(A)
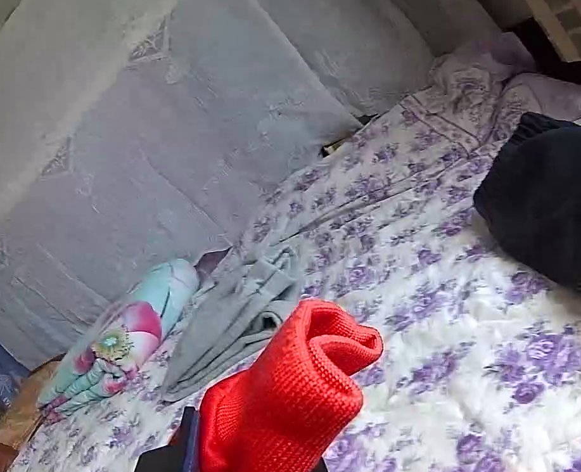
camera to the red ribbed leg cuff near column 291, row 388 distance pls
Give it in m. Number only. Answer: 0.069
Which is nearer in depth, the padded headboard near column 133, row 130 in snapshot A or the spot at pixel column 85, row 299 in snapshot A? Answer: padded headboard near column 133, row 130 in snapshot A
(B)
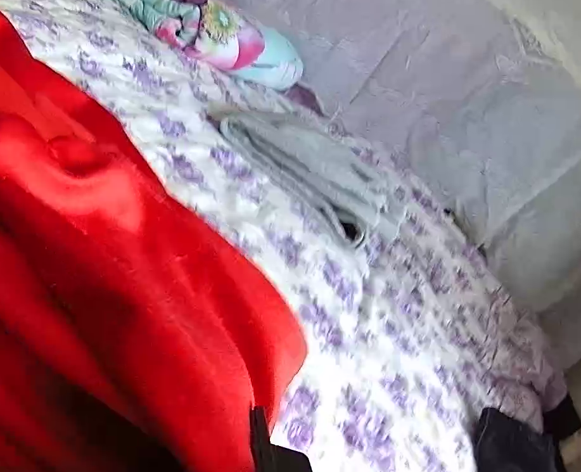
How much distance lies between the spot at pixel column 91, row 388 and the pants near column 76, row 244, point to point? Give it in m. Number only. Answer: 0.033
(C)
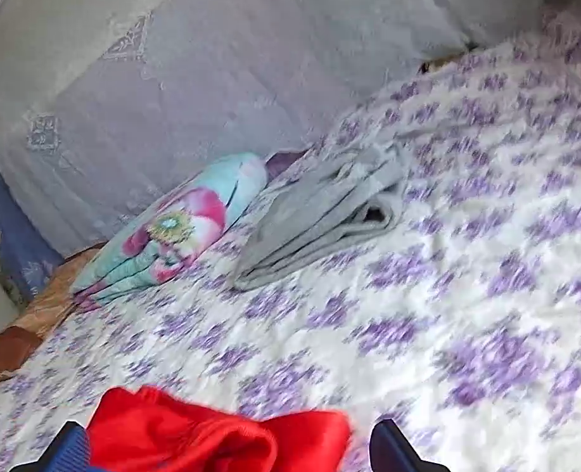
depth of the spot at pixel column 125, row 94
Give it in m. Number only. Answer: 1.010
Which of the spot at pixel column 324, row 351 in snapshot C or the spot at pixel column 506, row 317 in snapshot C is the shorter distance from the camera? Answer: spot at pixel column 506, row 317 in snapshot C
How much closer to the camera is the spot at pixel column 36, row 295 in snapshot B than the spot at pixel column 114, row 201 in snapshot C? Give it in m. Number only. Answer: 1.115
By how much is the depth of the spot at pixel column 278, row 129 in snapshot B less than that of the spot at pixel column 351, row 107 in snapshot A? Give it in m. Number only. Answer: 0.377
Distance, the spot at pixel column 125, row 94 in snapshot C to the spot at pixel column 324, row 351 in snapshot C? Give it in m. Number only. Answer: 1.012
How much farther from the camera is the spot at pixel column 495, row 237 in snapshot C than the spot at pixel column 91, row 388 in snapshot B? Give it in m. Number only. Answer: 0.246
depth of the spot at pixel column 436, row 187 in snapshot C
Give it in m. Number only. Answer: 0.495
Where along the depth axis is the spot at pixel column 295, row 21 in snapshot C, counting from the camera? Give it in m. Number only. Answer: 0.813
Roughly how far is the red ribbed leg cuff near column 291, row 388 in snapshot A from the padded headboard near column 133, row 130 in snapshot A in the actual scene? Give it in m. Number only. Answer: 1.044
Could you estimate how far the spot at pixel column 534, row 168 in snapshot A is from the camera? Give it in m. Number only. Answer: 0.298
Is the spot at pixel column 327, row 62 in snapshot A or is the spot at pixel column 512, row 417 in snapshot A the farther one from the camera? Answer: spot at pixel column 327, row 62 in snapshot A
